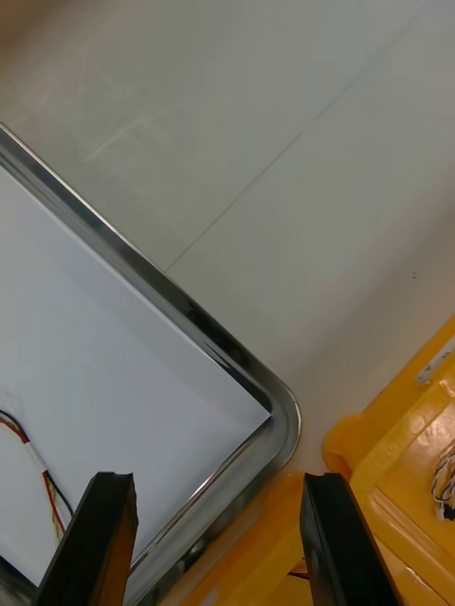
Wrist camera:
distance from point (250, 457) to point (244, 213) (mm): 178
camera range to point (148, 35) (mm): 272
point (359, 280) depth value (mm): 287
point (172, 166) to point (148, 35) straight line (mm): 98
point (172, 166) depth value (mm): 275
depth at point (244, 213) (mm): 280
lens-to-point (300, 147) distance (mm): 281
